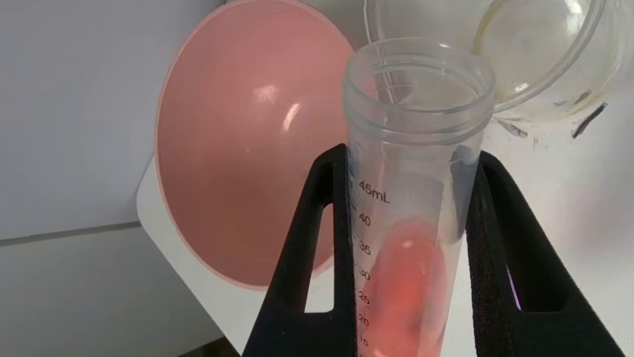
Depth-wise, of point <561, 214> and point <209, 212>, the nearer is point <561, 214>.
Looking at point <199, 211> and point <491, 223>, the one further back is point <199, 211>.
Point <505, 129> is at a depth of 252 millimeters.
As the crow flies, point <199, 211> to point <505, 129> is 182 millimeters.
